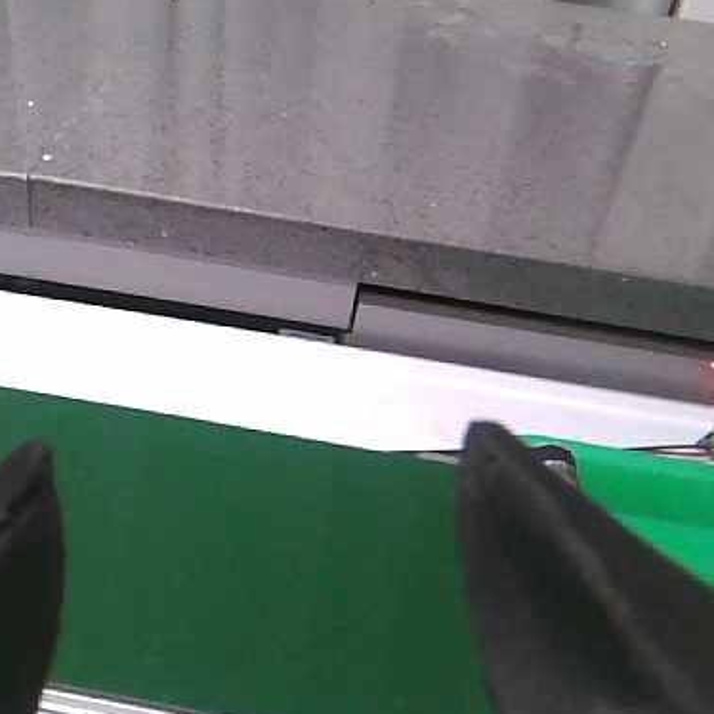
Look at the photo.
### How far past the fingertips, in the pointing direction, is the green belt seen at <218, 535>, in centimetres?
around 23.0 cm

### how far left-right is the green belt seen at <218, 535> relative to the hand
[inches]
left 0.6 in

